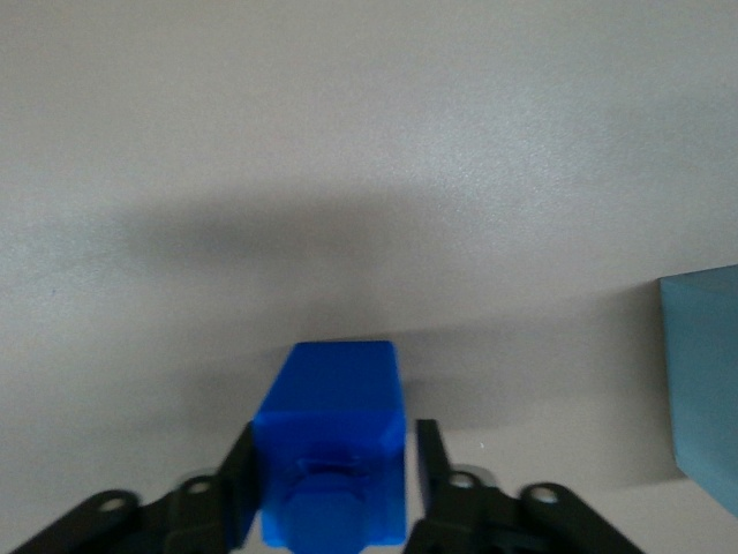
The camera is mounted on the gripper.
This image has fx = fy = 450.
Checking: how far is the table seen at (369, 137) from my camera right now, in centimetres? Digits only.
18.5

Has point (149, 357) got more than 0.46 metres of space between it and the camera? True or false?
False

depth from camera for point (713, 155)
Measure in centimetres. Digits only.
18.4

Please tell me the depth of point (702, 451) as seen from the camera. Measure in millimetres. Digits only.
182

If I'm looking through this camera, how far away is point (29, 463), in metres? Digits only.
0.211

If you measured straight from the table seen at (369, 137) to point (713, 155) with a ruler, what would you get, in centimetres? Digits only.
14.4

